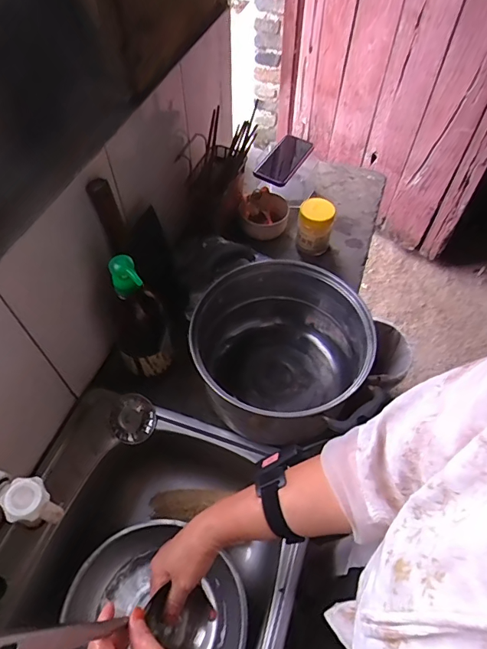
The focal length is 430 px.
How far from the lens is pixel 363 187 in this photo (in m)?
1.11

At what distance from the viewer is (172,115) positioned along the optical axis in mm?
853

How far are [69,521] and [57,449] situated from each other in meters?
0.13

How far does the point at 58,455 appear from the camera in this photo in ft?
2.22

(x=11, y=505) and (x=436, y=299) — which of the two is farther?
(x=436, y=299)

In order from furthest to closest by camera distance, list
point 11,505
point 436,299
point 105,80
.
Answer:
1. point 436,299
2. point 105,80
3. point 11,505

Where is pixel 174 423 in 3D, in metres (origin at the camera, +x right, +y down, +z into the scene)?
(-0.114, 0.165, 0.720)

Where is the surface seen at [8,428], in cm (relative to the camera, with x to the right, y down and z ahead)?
(-42.9, 19.0, 78.7)

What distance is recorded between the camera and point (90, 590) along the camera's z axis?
2.139 ft

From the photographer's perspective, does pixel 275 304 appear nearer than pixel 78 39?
No

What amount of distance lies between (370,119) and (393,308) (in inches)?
32.38

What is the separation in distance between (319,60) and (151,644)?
1.99 m

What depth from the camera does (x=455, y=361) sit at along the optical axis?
1.77 m

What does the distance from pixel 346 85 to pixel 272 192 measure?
106.8 cm

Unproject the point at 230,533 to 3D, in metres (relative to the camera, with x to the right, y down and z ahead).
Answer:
(-0.014, 0.225, 0.467)

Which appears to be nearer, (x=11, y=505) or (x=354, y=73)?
(x=11, y=505)

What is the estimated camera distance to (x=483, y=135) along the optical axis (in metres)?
1.66

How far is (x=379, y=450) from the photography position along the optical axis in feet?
1.29

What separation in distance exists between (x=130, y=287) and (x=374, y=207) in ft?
2.33

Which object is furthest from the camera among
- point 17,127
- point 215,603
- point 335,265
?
point 335,265

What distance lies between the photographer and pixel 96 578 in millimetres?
658

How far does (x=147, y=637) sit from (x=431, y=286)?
2.04 m

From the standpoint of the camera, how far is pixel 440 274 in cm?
213.9
